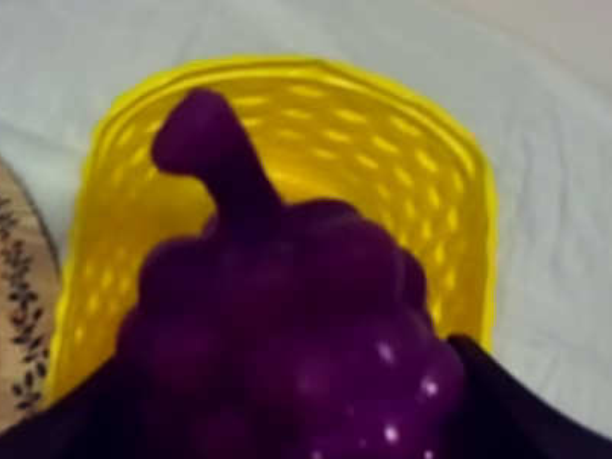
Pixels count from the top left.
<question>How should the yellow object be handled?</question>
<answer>Grip it gently by the rim and keep it level so nothing tips out.</answer>
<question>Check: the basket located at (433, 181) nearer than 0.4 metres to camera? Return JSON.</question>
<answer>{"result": true}</answer>
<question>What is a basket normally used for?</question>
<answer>It is used for holding or carrying things.</answer>
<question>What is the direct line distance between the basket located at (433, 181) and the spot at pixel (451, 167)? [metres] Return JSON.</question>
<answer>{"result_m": 0.015}</answer>
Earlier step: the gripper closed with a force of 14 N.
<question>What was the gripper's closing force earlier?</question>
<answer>14 N</answer>
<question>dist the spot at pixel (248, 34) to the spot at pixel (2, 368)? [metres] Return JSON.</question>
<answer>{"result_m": 0.255}</answer>
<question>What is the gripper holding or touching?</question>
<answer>A purple bunch of toy grapes</answer>
